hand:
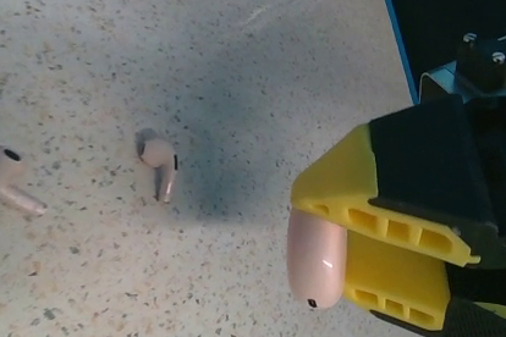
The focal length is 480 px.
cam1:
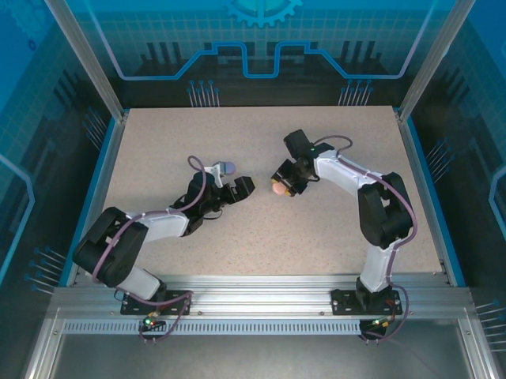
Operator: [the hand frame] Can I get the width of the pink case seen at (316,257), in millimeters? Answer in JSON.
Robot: {"estimate_mm": 22}
